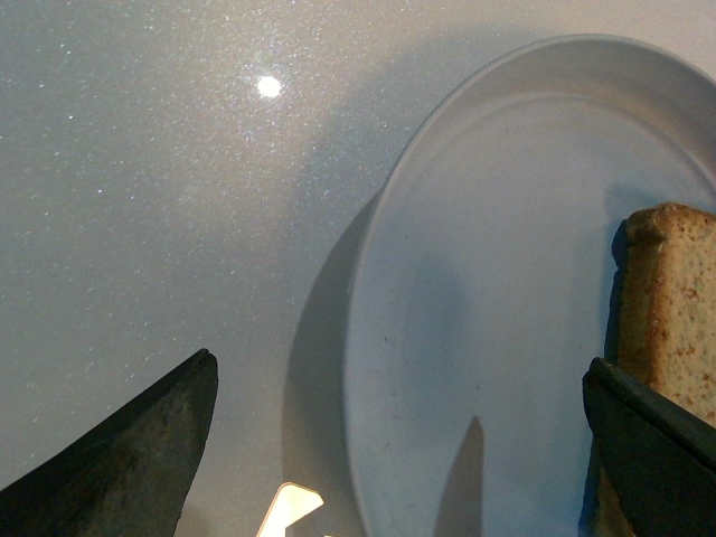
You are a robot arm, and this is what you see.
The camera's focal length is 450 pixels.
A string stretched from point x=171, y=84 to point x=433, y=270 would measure 8.8 cm.
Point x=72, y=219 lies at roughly 10.8 cm from the camera.
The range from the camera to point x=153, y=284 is 11.3 cm.
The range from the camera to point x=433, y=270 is 12.8 cm.
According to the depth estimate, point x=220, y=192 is 12.0 cm from the camera.
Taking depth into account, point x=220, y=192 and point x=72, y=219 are 3.6 cm apart.
